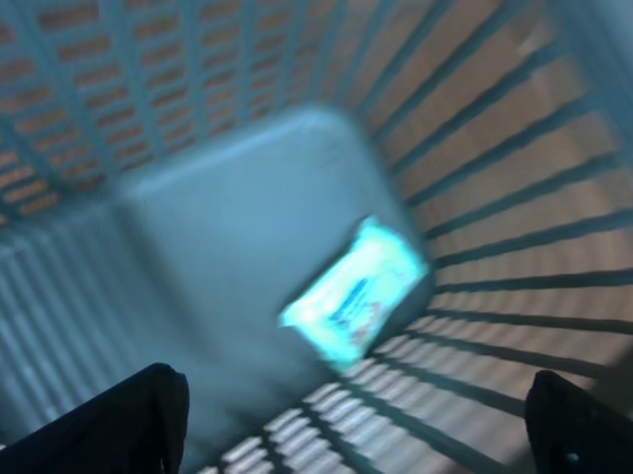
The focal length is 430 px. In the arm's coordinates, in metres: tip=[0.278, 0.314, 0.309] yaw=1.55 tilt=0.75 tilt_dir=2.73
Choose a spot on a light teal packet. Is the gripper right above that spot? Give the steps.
Light teal packet: at (355, 292)
Spot straight below the gripper: (238, 348)
Gap right in the image ≈ 0.093 m
Gap up in the image ≈ 0.048 m
Image right, in the arm's axes = (cos(yaw), sin(yaw)) = (cos(1.55), sin(1.55)) = (0.021, 1.000)
Image up, in the arm's axes = (-sin(yaw), cos(yaw)) = (-1.000, 0.021)
Move = gap right × image right + gap up × image up = 0.093 × (0.021, 1.000) + 0.048 × (-1.000, 0.021) = (-0.046, 0.094) m
Target = tip + move = (0.278, 0.314) + (-0.046, 0.094) = (0.232, 0.408) m
Length of the move = √((-0.046)² + 0.094²) = 0.105 m
Lined up (within 0.02 m)? 0.105 ≥ 0.02, so no
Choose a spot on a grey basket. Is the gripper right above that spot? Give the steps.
Grey basket: at (550, 198)
Spot straight below the gripper: (238, 348)
Gap right in the image ≈ 0.173 m
Gap up in the image ≈ 0.099 m
Image right, in the arm's axes = (cos(yaw), sin(yaw)) = (cos(1.55), sin(1.55)) = (0.021, 1.000)
Image up, in the arm's axes = (-sin(yaw), cos(yaw)) = (-1.000, 0.021)
Move = gap right × image right + gap up × image up = 0.173 × (0.021, 1.000) + 0.099 × (-1.000, 0.021) = (-0.095, 0.175) m
Target = tip + move = (0.278, 0.314) + (-0.095, 0.175) = (0.183, 0.489) m
Length of the move = √((-0.095)² + 0.175²) = 0.199 m
Lined up (within 0.02 m)? 0.199 ≥ 0.02, so no
